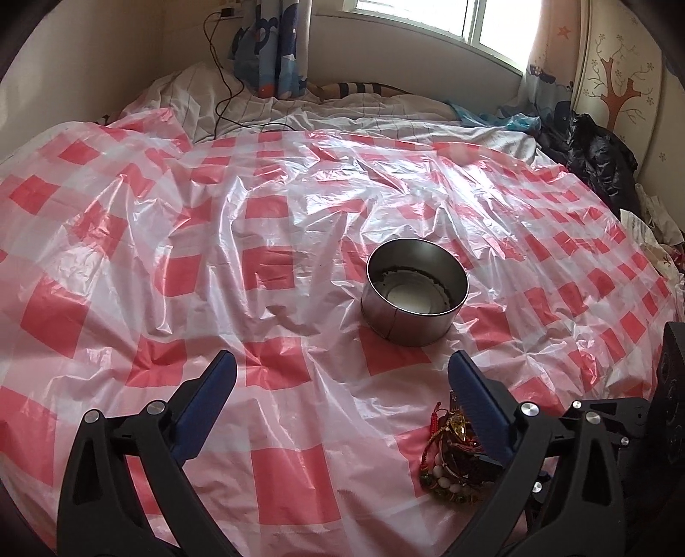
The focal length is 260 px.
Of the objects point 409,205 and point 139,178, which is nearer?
point 139,178

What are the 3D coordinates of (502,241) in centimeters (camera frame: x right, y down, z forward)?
(24.7, -5.7, 34.6)

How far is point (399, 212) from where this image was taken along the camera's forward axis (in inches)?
14.66

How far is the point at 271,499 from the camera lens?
11.2 cm

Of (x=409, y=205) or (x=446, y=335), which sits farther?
(x=409, y=205)

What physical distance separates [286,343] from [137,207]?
0.235m

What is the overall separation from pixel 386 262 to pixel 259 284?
12.9 centimetres

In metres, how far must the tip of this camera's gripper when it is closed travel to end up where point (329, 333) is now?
0.098

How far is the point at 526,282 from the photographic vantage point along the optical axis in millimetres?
276

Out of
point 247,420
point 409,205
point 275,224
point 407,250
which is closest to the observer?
point 247,420

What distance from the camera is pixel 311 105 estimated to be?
728mm

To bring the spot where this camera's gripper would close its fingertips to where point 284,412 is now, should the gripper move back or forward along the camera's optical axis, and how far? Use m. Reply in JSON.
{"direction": "forward", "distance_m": 0.036}

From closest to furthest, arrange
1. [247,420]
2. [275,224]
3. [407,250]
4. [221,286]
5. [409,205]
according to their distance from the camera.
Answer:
[247,420] < [221,286] < [407,250] < [275,224] < [409,205]

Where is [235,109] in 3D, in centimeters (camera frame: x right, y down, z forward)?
(-30.3, -48.9, 60.6)

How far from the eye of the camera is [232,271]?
250 mm

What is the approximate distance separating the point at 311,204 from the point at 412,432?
0.296 metres

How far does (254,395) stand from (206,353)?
62 millimetres

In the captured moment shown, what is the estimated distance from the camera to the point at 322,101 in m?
0.770

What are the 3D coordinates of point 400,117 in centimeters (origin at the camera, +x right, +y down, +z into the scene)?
(20.0, -53.6, 74.4)

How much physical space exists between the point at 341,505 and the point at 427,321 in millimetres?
149

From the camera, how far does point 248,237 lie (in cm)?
28.4

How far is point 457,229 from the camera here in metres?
0.345

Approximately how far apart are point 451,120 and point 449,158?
43.3 centimetres

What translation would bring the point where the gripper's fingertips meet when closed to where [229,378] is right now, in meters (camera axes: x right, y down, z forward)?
(-0.047, 0.007, -0.031)

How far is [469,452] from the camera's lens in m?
0.125

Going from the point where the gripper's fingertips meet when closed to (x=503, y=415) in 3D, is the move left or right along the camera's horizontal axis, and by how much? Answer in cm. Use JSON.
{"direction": "right", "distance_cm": 5.1}

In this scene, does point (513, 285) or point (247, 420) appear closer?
point (247, 420)
